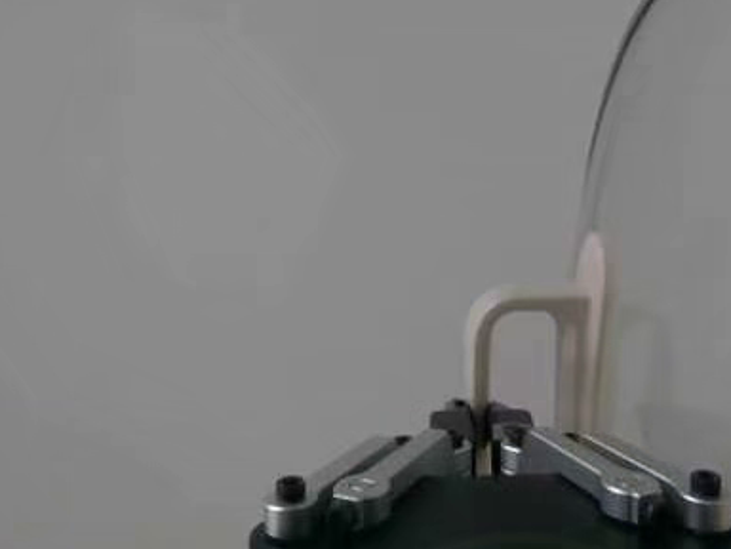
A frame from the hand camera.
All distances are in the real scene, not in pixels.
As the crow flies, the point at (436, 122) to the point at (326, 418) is 30.4 centimetres.
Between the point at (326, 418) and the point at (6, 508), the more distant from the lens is the point at (6, 508).
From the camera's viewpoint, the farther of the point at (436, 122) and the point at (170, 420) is the point at (170, 420).
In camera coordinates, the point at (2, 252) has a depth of 67.2 centimetres.
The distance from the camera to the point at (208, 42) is 58.7 centimetres.
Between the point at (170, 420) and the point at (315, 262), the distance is 22.9 centimetres.
